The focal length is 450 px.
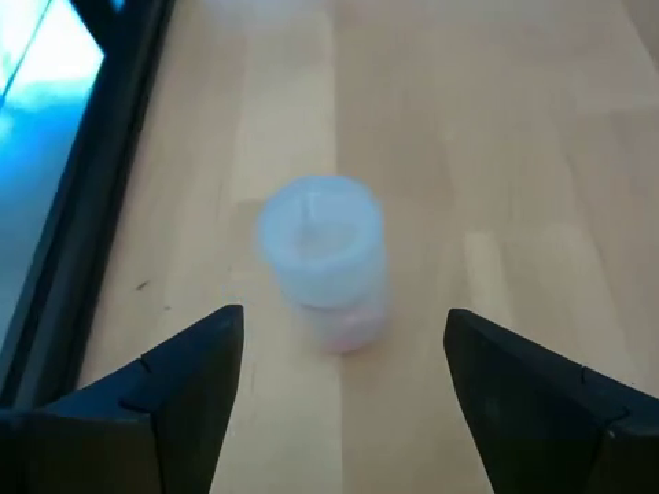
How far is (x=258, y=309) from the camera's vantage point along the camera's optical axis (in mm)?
167

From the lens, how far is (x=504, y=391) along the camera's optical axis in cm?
8.0

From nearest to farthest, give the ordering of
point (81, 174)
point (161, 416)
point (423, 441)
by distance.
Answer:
1. point (161, 416)
2. point (423, 441)
3. point (81, 174)

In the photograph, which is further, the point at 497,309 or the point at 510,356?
the point at 497,309

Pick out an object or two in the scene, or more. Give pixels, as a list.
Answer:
- translucent bottle (323,261)

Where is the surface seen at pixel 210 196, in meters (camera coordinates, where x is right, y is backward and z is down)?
(-0.053, -0.196, -0.022)

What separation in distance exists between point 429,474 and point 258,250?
10.0 cm

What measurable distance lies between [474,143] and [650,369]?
10.4 centimetres

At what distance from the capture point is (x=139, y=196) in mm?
201

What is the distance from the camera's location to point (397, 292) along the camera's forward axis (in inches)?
6.44

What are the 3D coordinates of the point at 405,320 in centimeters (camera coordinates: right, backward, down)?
(2.7, -15.8, 2.6)

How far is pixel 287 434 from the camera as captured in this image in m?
0.144

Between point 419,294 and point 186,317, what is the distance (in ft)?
0.290

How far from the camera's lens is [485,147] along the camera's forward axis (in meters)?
0.191

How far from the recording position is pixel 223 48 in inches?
9.65

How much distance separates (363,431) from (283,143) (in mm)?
129

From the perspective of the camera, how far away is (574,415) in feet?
0.206

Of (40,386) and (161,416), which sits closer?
(161,416)
